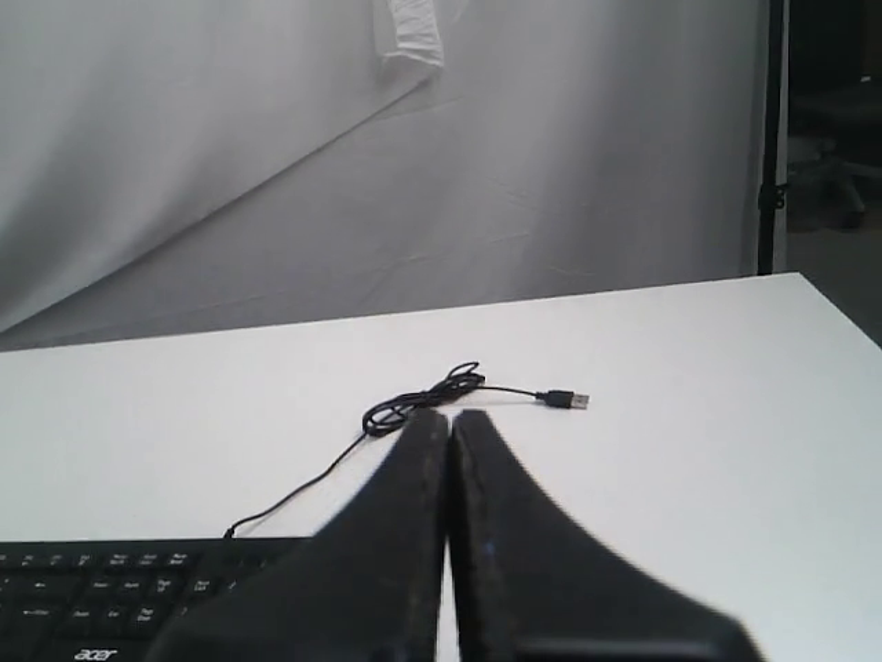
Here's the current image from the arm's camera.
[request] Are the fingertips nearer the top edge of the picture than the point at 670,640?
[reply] Yes.
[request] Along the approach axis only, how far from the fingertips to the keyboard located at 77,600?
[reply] 0.198m.
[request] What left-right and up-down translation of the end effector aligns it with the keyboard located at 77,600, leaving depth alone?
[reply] 0.198m to the left, then 0.211m down.
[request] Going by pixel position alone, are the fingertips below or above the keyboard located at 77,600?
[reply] Above.
